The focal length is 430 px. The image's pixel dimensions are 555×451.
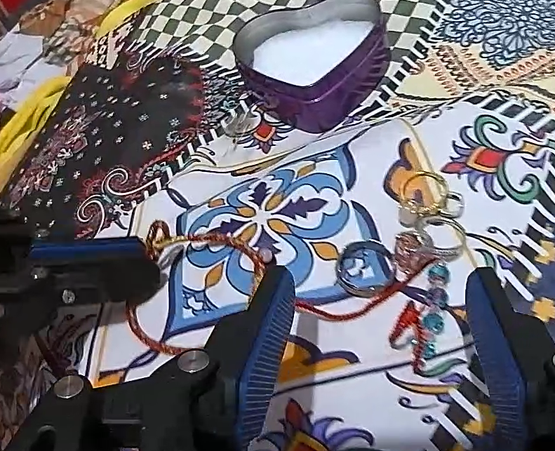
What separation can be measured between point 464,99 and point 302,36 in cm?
12.7

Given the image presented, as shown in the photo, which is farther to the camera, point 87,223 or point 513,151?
point 87,223

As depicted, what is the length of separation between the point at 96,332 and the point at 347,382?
97 mm

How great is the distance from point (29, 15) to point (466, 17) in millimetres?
928

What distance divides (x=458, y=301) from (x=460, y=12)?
219 mm

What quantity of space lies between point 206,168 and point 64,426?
0.19m

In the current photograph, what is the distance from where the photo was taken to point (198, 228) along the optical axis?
188mm

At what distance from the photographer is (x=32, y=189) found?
287mm

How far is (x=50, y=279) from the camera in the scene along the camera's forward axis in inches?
5.47

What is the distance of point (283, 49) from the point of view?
0.873 ft

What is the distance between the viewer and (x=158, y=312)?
162 millimetres

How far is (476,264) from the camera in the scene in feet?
0.48

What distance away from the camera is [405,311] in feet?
0.47

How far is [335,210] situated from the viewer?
0.17m

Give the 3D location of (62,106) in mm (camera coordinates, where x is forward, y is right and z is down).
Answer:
(387, -222, -109)

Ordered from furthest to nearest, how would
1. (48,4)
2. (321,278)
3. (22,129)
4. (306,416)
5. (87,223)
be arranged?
(48,4) > (22,129) > (87,223) > (321,278) > (306,416)

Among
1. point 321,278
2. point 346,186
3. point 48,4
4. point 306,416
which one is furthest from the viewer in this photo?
point 48,4

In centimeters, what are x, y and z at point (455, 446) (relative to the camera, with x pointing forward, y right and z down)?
(10.4, 4.6, 6.4)

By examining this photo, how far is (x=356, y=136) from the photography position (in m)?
0.21

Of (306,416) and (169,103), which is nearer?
(306,416)

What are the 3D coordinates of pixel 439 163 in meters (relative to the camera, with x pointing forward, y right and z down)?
(0.173, 0.068, -0.026)

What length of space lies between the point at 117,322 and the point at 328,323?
82mm
